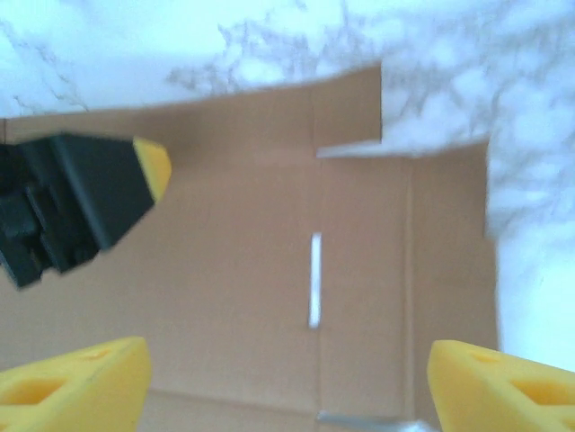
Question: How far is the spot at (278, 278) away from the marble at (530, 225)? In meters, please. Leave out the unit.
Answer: 0.149

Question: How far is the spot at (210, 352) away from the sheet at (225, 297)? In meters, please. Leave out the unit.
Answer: 0.038

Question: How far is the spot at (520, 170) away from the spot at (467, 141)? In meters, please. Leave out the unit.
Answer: 0.033

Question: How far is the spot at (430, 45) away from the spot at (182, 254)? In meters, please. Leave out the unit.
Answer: 0.213

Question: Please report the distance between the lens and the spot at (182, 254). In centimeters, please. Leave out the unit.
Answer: 24.9

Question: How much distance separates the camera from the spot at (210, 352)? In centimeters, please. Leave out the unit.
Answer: 23.7

